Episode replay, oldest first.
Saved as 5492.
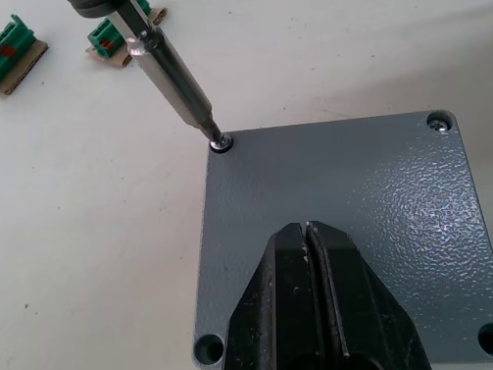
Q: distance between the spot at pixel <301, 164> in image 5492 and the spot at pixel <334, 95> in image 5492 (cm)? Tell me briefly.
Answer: Close to 9.8 cm.
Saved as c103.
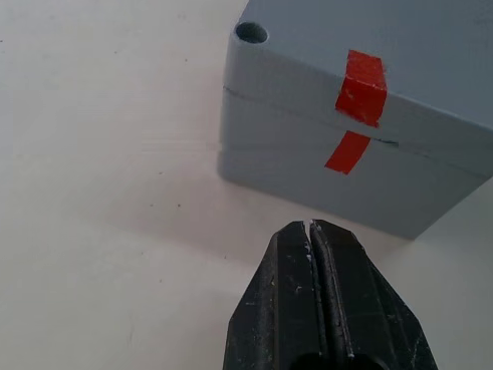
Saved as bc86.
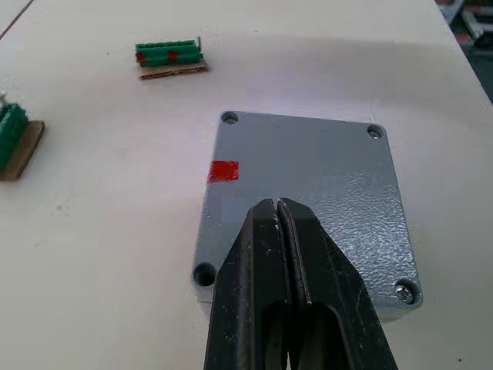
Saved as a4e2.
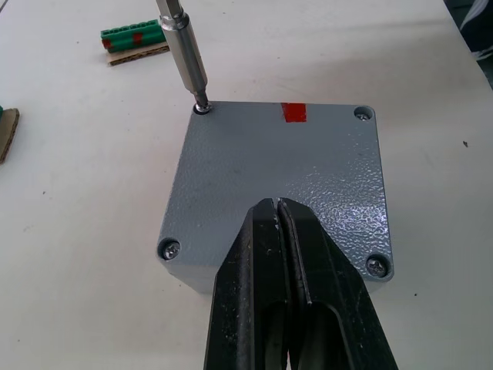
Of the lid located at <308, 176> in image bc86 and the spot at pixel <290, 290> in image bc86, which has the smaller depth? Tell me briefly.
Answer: I'd say the spot at pixel <290, 290> in image bc86.
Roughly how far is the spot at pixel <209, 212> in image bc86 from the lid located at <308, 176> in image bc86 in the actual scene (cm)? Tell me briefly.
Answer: Roughly 4.0 cm.
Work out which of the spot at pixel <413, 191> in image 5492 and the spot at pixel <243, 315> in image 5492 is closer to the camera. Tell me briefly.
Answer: Looks like the spot at pixel <243, 315> in image 5492.
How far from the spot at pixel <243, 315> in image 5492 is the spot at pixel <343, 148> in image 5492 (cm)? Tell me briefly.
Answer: About 6.8 cm.
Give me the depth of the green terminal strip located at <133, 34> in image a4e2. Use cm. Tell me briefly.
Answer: 22.5 cm or so.
